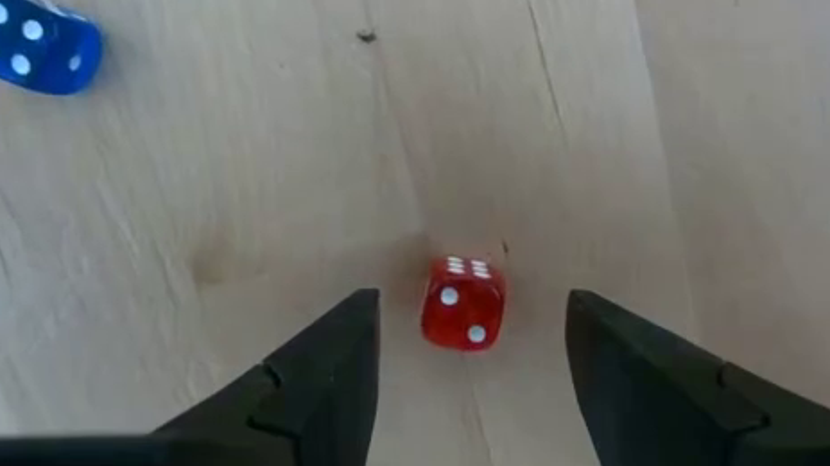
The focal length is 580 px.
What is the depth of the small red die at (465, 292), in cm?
10.6
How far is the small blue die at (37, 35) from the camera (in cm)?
9.6
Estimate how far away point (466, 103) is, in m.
0.102
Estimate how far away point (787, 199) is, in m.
0.104
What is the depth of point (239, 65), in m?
0.101
